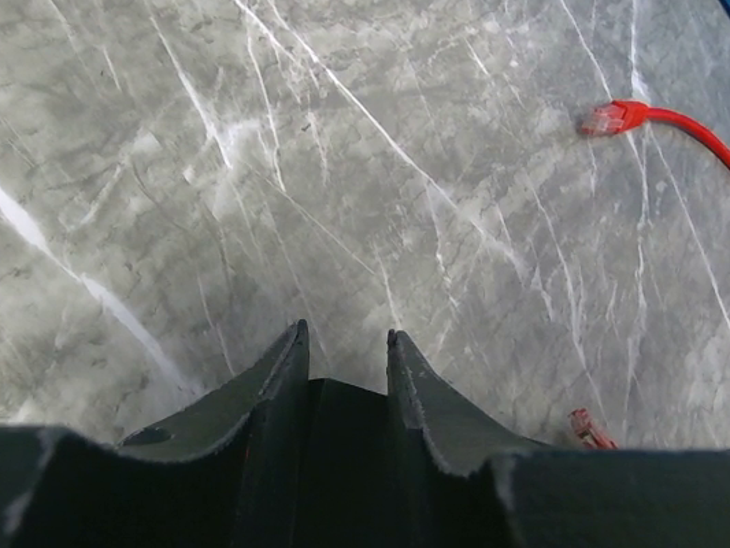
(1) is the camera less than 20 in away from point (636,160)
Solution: yes
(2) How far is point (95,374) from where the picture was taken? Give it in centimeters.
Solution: 13.7
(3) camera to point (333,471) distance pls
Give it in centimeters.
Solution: 11.7
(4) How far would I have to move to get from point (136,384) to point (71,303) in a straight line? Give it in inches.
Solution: 1.0
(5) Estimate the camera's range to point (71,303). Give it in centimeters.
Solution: 13.9
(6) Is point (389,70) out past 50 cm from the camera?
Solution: no
